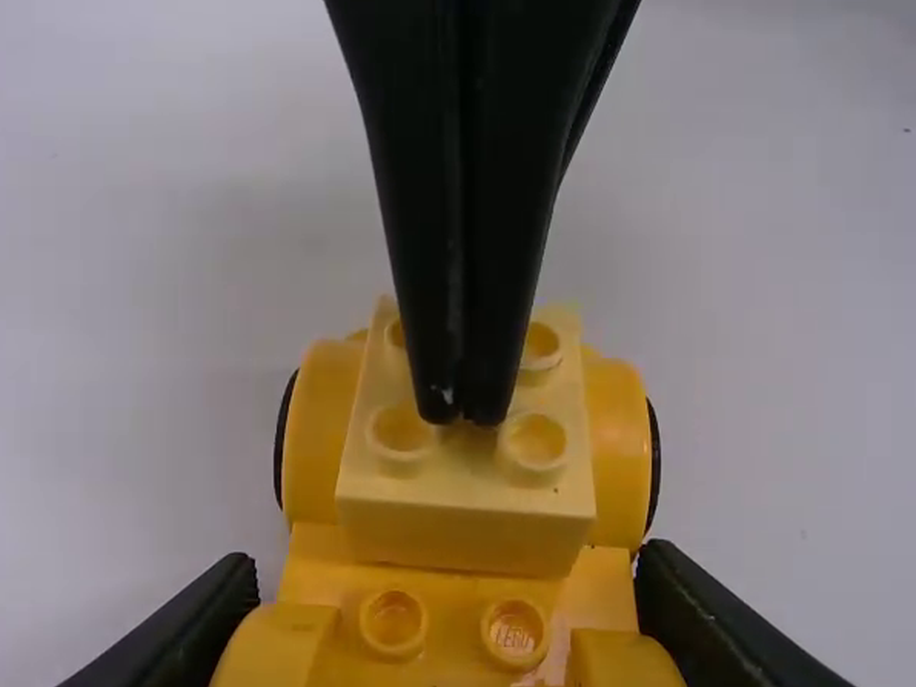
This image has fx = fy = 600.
What's the left-right, up-down, front-back correction to get the jaws on the pale yellow block @ x=463, y=504? Use cm. A rough figure will do.
0 centimeters right, then 2 centimeters up, then 1 centimeter back

